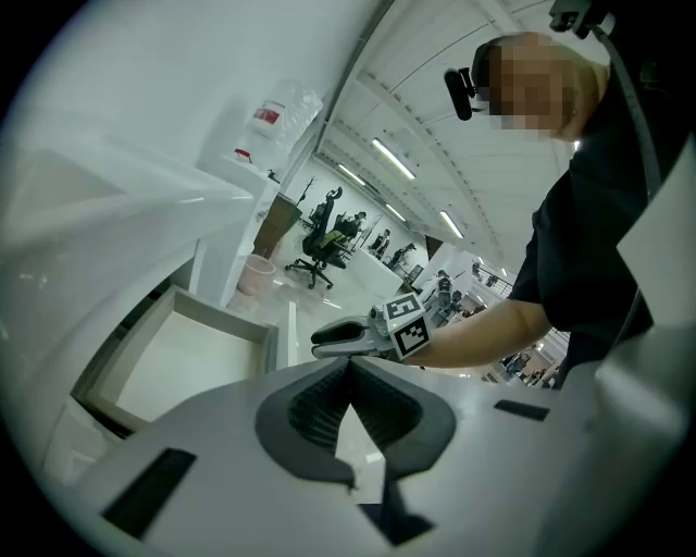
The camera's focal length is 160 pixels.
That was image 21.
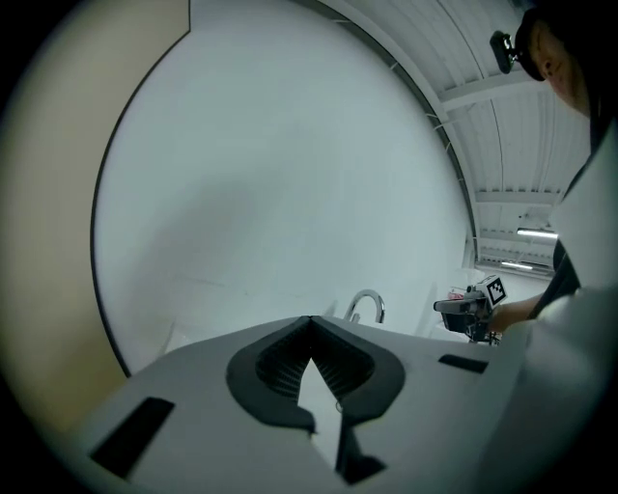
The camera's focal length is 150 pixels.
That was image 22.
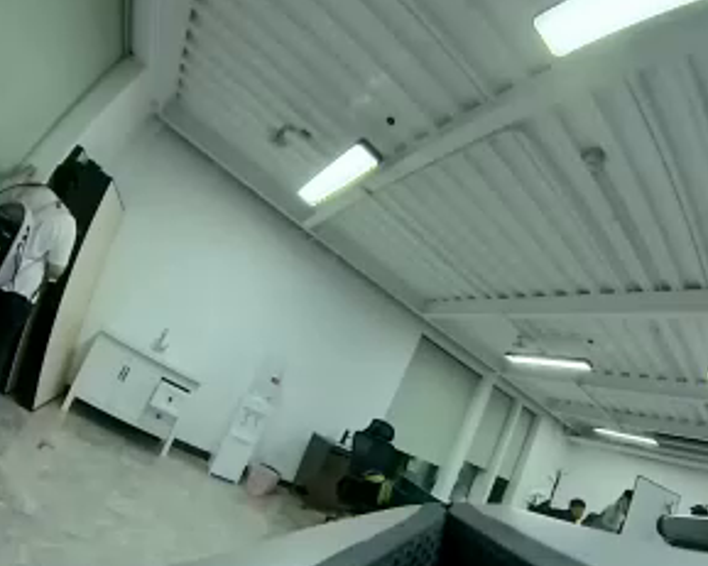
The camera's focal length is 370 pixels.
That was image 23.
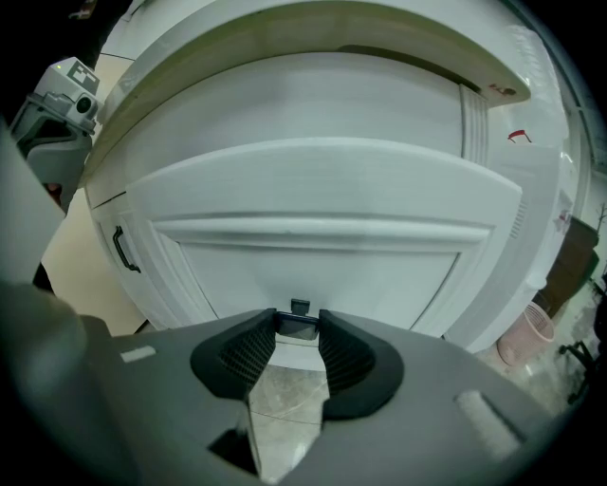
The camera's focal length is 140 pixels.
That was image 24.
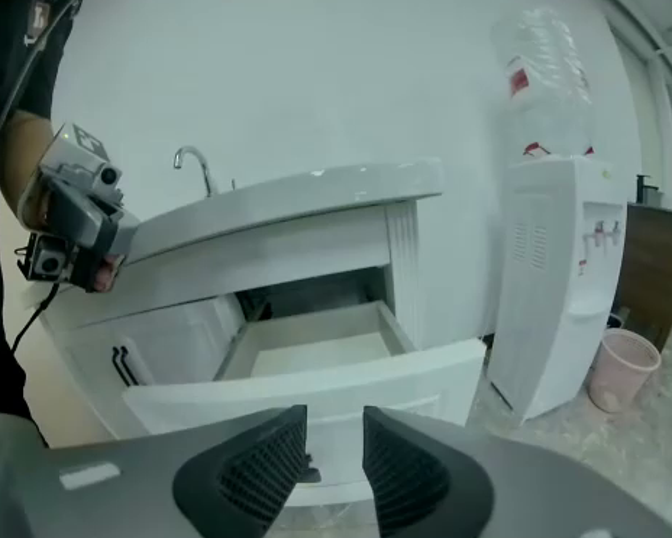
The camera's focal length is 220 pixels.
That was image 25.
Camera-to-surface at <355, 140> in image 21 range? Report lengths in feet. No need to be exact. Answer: Its depth is about 11 ft.
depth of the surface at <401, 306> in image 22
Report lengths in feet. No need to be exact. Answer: The camera is 3 ft from the surface at <401, 306> in image 22.
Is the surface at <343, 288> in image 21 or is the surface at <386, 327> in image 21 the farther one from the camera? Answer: The surface at <343, 288> in image 21 is further away.
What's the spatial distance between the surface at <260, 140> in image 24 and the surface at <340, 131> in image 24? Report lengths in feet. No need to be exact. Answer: About 1 ft, straight-line.
